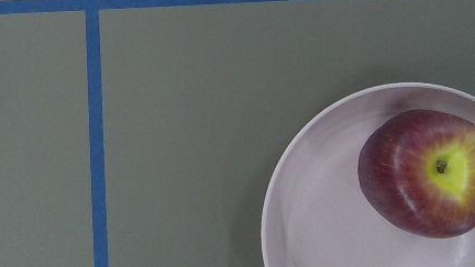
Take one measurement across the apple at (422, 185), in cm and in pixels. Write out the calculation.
True size ~ 7.5 cm
Edge pixels: (402, 227), (458, 116)
Size in pixels = sqrt((458 - 402)**2 + (227 - 116)**2) = 124 px
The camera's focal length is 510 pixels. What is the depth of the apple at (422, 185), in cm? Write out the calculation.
Depth = focal length * true size / size in pixels = 510 * 7.5 / 124 = 30.8 cm
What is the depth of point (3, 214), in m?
0.369
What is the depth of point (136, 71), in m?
0.373
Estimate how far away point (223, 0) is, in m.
0.375
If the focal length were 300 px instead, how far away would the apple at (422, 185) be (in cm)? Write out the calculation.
Depth = focal length * true size / size in pixels = 300 * 7.5 / 124 = 18.1 cm
